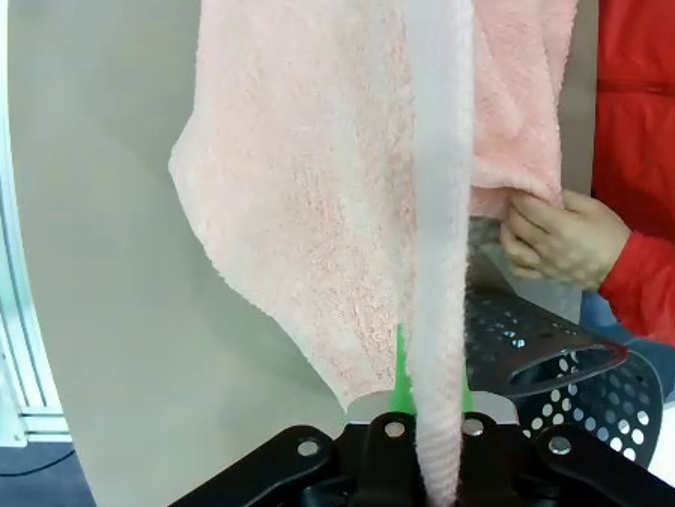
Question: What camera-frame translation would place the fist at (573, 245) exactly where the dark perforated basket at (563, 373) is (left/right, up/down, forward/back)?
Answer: 28 mm left, 95 mm down, 72 mm back.

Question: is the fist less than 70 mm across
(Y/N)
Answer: N.

